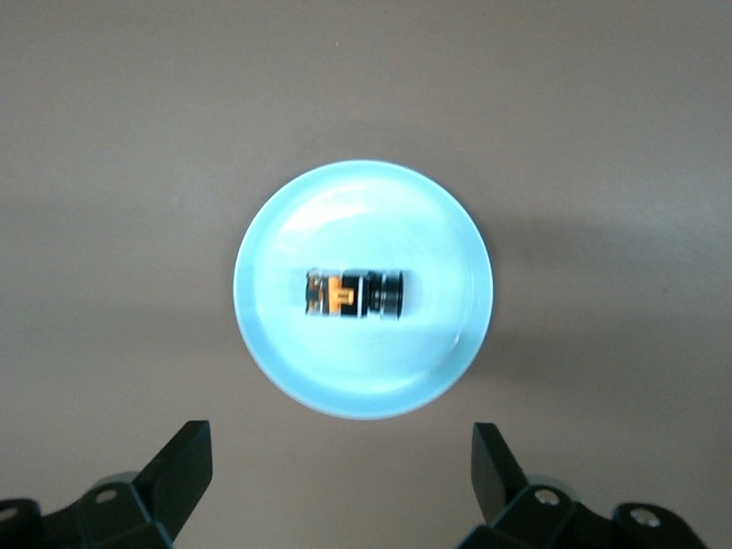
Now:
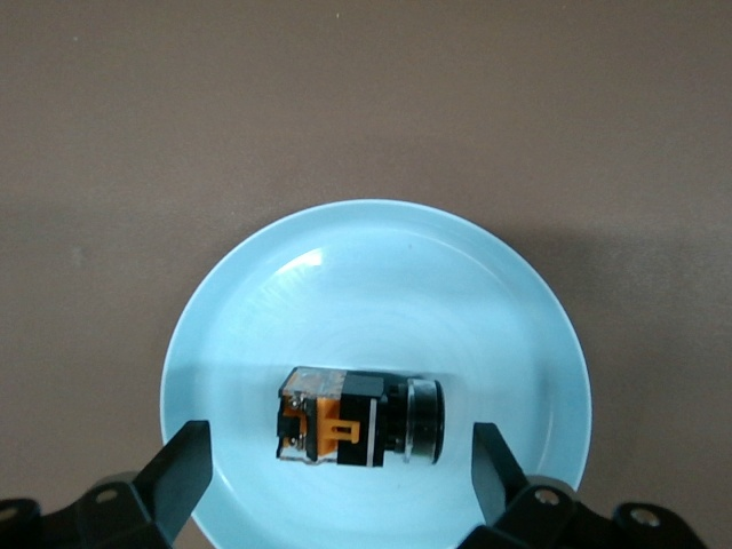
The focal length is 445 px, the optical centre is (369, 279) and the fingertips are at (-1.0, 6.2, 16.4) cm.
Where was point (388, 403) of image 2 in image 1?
[370, 280]
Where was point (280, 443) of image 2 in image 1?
[307, 305]
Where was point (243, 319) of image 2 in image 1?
[282, 239]
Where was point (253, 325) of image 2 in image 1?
[289, 242]
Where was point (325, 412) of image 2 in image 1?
[333, 285]
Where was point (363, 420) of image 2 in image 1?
[355, 289]
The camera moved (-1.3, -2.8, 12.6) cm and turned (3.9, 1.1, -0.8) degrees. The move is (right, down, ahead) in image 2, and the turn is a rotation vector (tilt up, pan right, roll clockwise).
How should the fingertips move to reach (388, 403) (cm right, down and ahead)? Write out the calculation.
Same point in image 1: (370, 280)
Lens distortion: small
With the camera's turn undone = (370, 280) rotated by (-3.9, -1.1, 0.8) degrees = (361, 310)
Shift in y = 310 - 403 = -93 px
Pixels from centre = 310 - 279 = 31 px
Depth = (focal length * move down - pixels from centre * move ahead) / shift = (445 * (-2.8) - 31 * 12.6) / (-93) = (-1246 - 390.6) / (-93) = -1636.6 / (-93) = 17.6 cm
Right of the camera = (x - centre x) * depth / focal length = (388 - 369) * 17.6 / 445 = 0.8 cm
Down from the camera = (y - centre y) * depth / focal length = (403 - 279) * 17.6 / 445 = 4.9 cm
From the fingertips = (right, down, depth) - fingertips = (0.8, 4.9, 17.6) - (-1.0, 6.2, 16.4) = (1.8, -1.3, 1.2) cm
If I closed now, would that point be between the fingertips? maybe
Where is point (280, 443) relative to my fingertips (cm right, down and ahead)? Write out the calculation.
Same point in image 1: (307, 305)
Lens distortion: small
With the camera's turn undone = (307, 305) rotated by (-3.9, -1.1, 0.8) degrees = (297, 335)
Shift in y = 335 - 443 = -108 px
Pixels from centre = 335 - 279 = 56 px
Depth = (focal length * move down - pixels from centre * move ahead) / shift = (445 * (-2.8) - 56 * 12.6) / (-108) = (-1246 - 705.6) / (-108) = -1951.6 / (-108) = 18.1 cm
Right of the camera = (x - centre x) * depth / focal length = (280 - 369) * 18.1 / 445 = -3.6 cm
Down from the camera = (y - centre y) * depth / focal length = (443 - 279) * 18.1 / 445 = 6.7 cm
From the fingertips = (right, down, depth) - fingertips = (-3.6, 6.7, 18.1) - (-1.0, 6.2, 16.4) = (-2.6, 0.5, 1.7) cm
If I closed now, would that point be between the fingertips? no
